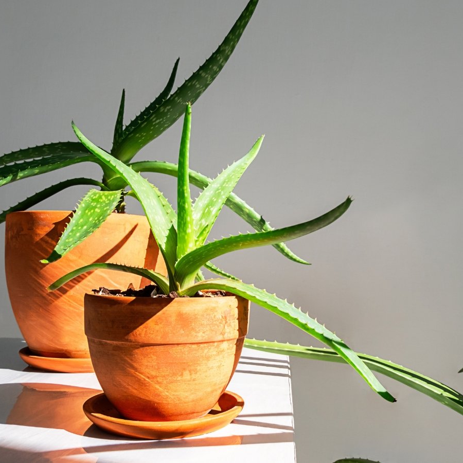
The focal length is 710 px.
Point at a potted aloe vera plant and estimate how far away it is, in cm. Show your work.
Position in the image: (188, 305)
Opposite edges: (155, 419), (256, 140)
Apparent size = √((256 - 155)² + (419 - 140)²) = 297 px
True size ≈ 22.0 cm
Depth = focal length · true size / apparent size = 710 · 22.0 / 297 = 52.6 cm
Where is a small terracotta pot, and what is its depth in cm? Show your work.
Position in the image: (165, 352)
Opposite edges: (91, 353), (241, 349)
Apparent size = √((241 - 91)² + (353 - 349)²) = 150 px
True size ≈ 11.0 cm
Depth = focal length · true size / apparent size = 710 · 11.0 / 150 = 52.1 cm
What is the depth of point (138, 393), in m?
0.522
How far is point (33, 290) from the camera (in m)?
0.724
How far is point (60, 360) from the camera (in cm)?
74.5
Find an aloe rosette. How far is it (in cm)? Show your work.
Position in the image: (199, 250)
Opposite edges: (73, 127), (394, 398)
Apparent size = √((394 - 73)² + (398 - 127)²) = 420 px
True size ≈ 31.8 cm
Depth = focal length · true size / apparent size = 710 · 31.8 / 420 = 53.8 cm
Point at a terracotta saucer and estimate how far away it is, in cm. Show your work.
Position in the image: (163, 428)
Opposite edges: (89, 419), (238, 413)
Apparent size = √((238 - 89)² + (419 - 413)²) = 149 px
True size ≈ 11.5 cm
Depth = focal length · true size / apparent size = 710 · 11.5 / 149 = 54.8 cm
